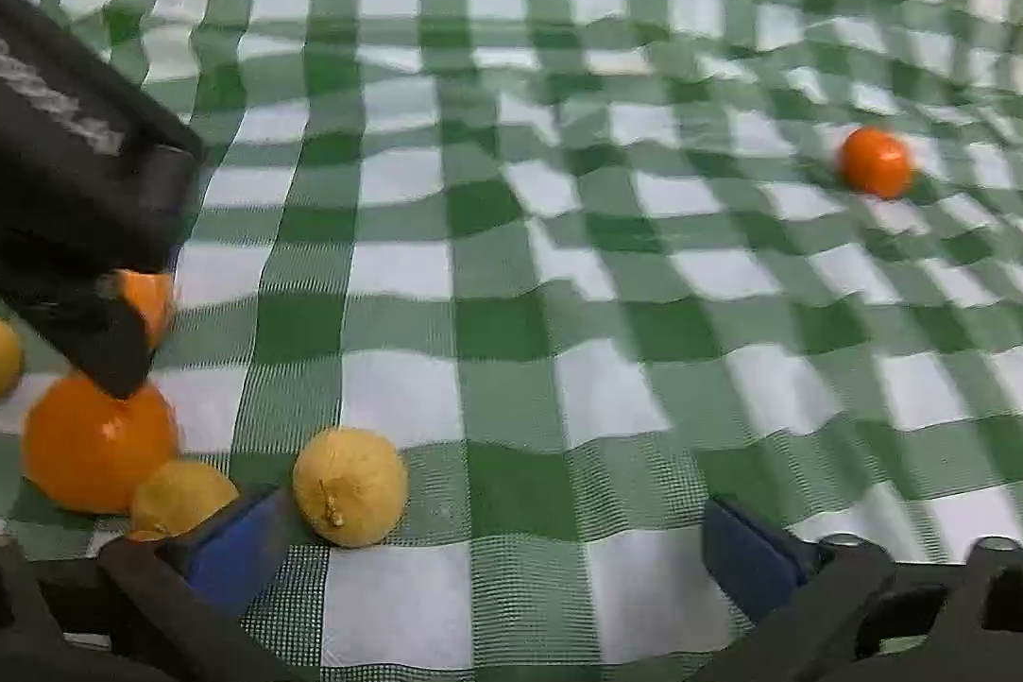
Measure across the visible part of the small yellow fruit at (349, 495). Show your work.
Real size ≈ 2.6 cm
Edges: (349, 428), (349, 547)
Size in pixels = 547 - 428 = 119 px
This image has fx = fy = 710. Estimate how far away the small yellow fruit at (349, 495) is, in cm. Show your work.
Distance = focal length · real size / size in pixels = 710 · 2.6 / 119 = 15.5 cm
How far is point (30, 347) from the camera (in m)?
0.188
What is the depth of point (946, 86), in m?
0.393
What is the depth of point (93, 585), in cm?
7.6
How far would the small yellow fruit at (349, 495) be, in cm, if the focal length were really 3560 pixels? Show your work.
Distance = focal length · real size / size in pixels = 3560 · 2.6 / 119 = 77.8 cm
